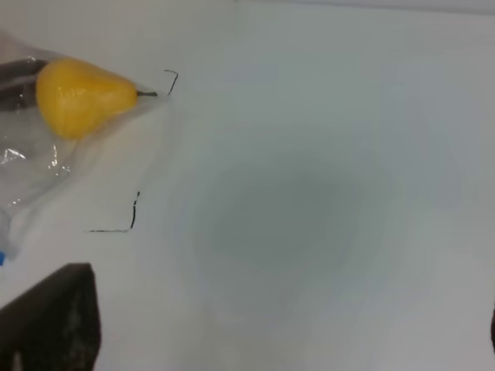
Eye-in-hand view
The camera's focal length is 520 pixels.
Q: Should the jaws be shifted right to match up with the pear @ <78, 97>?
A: No.
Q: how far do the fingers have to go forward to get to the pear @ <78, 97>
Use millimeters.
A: ~384 millimeters.
